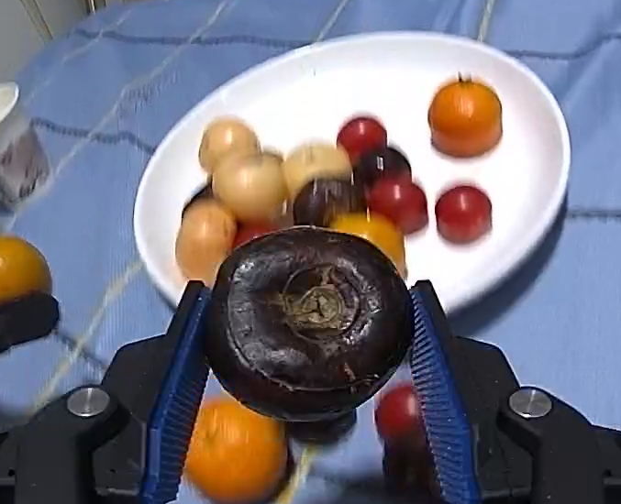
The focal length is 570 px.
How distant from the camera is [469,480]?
2.98 inches

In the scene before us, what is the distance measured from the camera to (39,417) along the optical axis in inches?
3.07

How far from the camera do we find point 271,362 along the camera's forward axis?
10.7cm

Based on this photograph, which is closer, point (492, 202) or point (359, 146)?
point (492, 202)

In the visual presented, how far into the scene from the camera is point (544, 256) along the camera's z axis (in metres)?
0.276

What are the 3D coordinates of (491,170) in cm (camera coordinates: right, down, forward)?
(10.5, -4.5, 31.5)

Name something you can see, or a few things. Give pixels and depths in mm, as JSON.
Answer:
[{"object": "dark purple fruit", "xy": [309, 323], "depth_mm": 110}]

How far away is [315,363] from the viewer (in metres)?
0.107

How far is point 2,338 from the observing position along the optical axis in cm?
16.7

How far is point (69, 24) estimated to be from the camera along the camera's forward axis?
1.503m

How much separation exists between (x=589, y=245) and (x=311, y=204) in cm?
14.8

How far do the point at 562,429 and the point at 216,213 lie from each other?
0.764ft

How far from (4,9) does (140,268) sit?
1.382 m

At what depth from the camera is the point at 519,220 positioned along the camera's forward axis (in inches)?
10.87

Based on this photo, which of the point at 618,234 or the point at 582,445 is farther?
the point at 618,234

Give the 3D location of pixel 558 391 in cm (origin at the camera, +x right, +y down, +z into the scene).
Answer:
(10.8, 6.5, 22.8)

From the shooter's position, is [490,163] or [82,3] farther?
[82,3]

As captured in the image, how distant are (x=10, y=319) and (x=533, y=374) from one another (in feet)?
0.699
